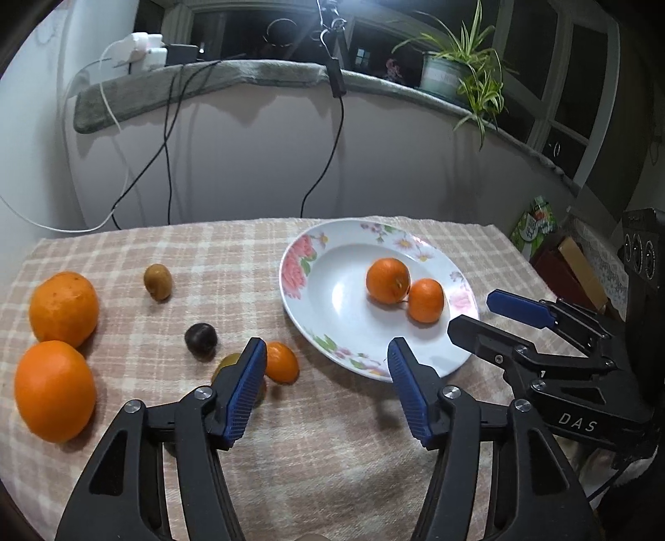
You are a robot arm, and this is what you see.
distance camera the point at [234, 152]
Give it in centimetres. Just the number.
36.6
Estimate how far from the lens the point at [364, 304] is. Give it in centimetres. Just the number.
22.3
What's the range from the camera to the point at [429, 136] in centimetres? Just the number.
42.1
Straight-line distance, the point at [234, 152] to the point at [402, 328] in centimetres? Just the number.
36.5
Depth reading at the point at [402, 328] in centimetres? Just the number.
20.9
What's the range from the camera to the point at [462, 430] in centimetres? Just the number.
5.5
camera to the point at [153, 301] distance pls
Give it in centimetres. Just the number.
18.5
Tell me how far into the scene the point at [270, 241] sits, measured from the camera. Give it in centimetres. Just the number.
27.1
